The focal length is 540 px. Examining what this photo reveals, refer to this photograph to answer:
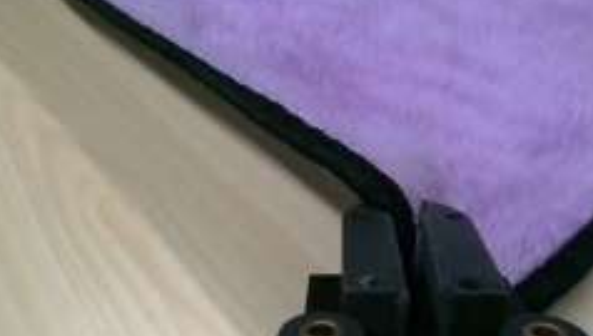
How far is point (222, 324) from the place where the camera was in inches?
5.86

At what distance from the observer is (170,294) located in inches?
6.26

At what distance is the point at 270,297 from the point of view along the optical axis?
151mm

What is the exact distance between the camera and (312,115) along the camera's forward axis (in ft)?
0.598

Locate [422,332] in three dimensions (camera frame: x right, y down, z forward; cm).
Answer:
(1.9, 2.5, 8.0)

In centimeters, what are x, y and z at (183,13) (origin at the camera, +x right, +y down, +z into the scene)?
(-4.7, -6.4, 23.7)

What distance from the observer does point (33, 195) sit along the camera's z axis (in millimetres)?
200

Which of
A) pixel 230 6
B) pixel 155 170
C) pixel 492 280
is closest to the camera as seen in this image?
pixel 492 280

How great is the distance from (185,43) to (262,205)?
0.284 ft

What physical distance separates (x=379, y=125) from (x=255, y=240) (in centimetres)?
5.3

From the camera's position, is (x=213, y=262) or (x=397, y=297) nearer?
(x=397, y=297)

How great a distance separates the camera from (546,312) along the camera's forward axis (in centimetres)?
11.2

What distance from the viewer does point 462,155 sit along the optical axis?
158mm

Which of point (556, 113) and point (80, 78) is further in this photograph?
point (80, 78)

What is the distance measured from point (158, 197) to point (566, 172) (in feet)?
0.417

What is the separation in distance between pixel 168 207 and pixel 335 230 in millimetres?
57

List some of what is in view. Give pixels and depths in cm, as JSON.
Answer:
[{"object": "cloth", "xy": [519, 43], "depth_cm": 18.2}]

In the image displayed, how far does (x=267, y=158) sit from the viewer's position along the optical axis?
18.4cm
